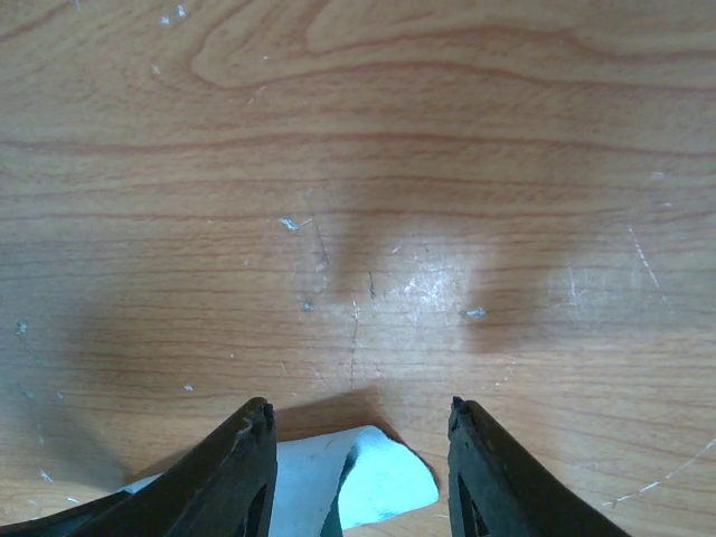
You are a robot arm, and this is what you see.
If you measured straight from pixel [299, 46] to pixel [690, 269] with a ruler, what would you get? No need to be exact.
9 cm
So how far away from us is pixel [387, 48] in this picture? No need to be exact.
8 cm
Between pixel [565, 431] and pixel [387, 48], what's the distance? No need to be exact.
10 cm
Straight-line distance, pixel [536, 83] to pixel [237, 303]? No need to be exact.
9 cm
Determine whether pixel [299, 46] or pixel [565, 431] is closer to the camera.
pixel [299, 46]
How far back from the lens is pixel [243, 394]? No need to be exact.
14 cm
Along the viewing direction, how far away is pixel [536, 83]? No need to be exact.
8 cm
